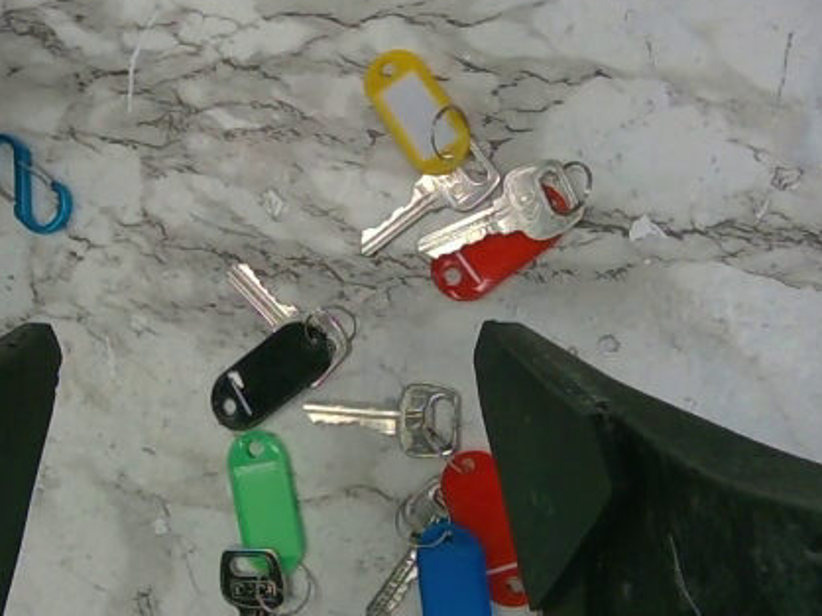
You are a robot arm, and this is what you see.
Prompt: If someone viewed this photo upside down, would the green key near column 260, row 469 look lower than the blue S-shaped clip near column 28, row 170 to them?
A) no
B) yes
Response: A

Prompt: Which of the gripper's sides, right or left, faces away from the red key near column 469, row 479 from the wrist camera's view?
A) right
B) left
Response: B

Prompt: If the photo were read like a map with north at the top, which of the yellow key near column 408, row 99 or the red key near column 469, row 479 would be further south?
A) the yellow key
B) the red key
Response: B

Prompt: If the photo were cut along a vertical line running between the yellow key near column 408, row 99 and the green key near column 260, row 469, which piece would hold the yellow key near column 408, row 99, the left or right one?
A) right
B) left
Response: A

Prompt: If the gripper were directly over the red key near column 469, row 479 but should be over the blue S-shaped clip near column 28, row 170, which way should it shift to correct the error, left or right?
A) right
B) left
Response: B

Prompt: Using the usual image convention with the origin at the top-left corner, which has a smaller row index: the green key near column 260, row 469 or the yellow key near column 408, row 99?
A) the green key
B) the yellow key
Response: B

